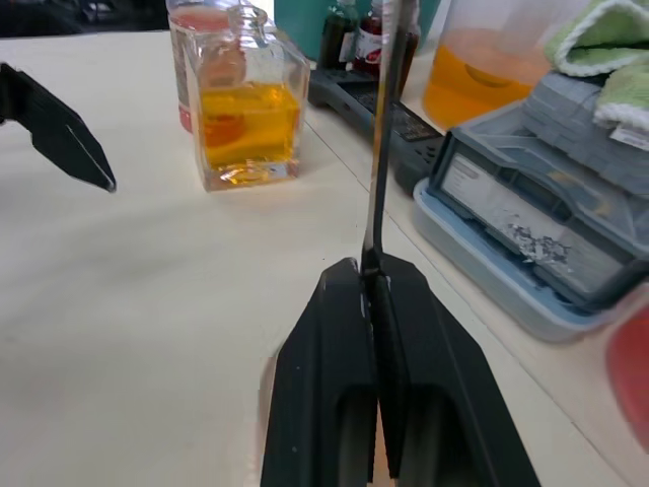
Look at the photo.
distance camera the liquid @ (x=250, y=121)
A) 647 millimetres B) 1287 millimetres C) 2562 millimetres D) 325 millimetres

D

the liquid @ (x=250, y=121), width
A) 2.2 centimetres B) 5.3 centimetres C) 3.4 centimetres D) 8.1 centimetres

D

